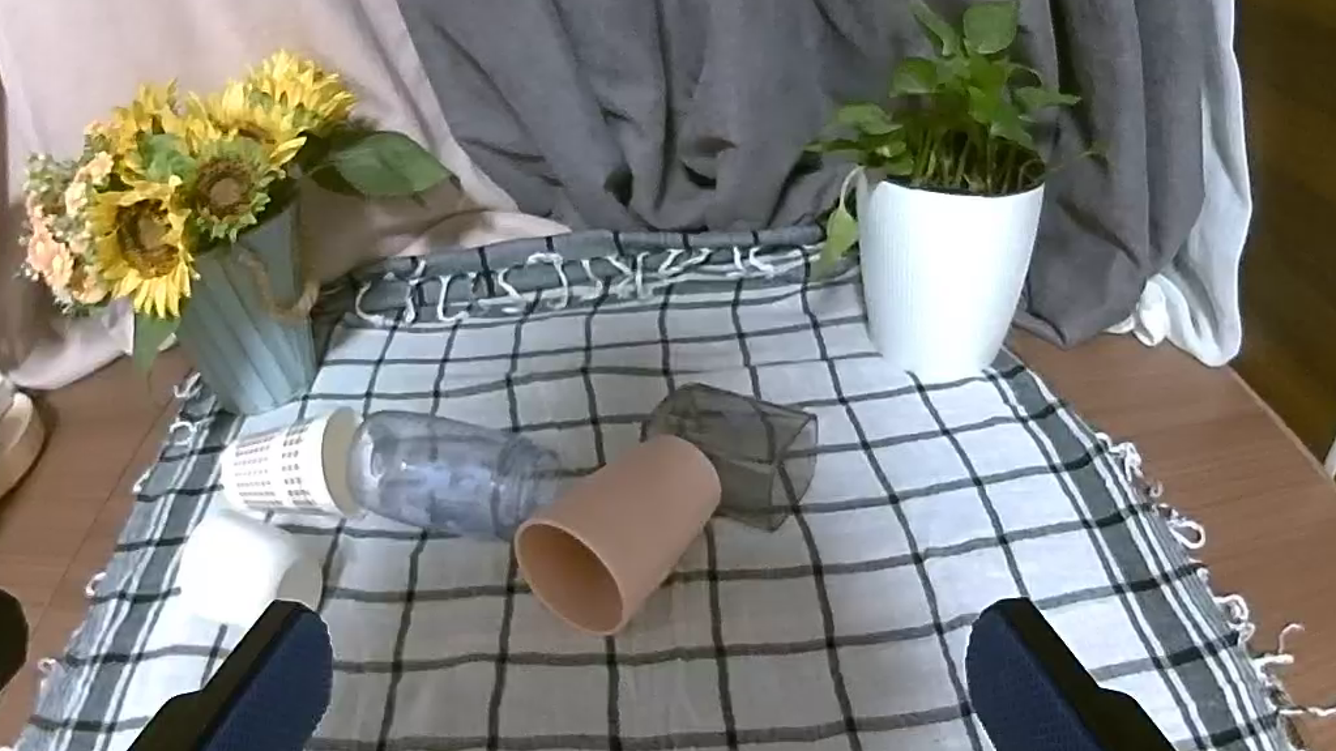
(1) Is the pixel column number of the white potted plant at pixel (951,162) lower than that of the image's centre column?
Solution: no
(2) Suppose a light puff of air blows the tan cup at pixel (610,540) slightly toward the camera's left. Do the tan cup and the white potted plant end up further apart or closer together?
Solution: further apart
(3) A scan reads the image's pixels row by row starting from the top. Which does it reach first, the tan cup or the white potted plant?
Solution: the white potted plant
